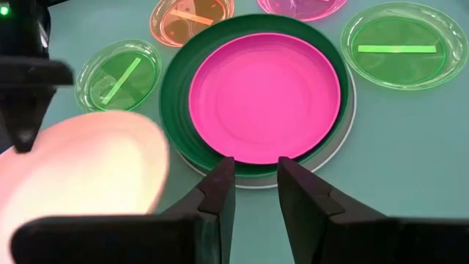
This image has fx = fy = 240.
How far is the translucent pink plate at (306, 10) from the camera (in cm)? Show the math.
Physical span ~ 11.6 cm
Opposite edges: (264, 10), (335, 10)
Span in pixels = 335 - 264 = 71 px
Distance = focal length * physical span / span in pixels = 240 * 11.6 / 71 = 39.2 cm
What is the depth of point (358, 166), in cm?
28.2
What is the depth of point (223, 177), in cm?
8.1
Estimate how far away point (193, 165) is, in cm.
31.5
